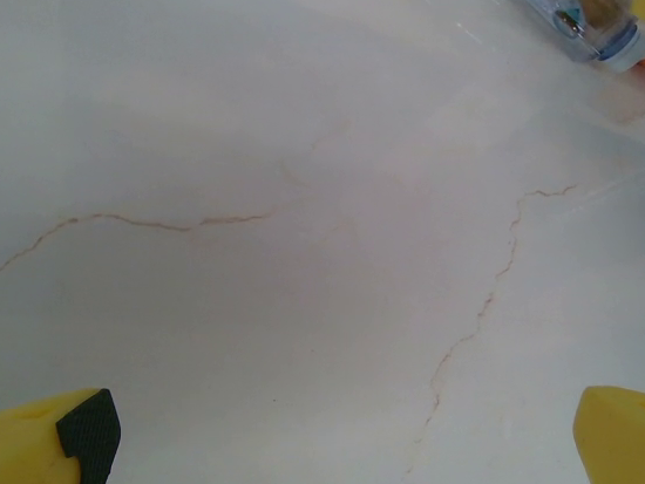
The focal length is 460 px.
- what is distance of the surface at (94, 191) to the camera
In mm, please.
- Approx. 163mm
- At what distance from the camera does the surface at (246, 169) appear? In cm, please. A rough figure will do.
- Approx. 19cm
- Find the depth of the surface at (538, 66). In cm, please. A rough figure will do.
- Approx. 34cm
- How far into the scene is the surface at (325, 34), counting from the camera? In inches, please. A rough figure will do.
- Approx. 10in
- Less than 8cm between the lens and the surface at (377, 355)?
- No
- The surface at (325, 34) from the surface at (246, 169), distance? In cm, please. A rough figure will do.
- Approx. 10cm
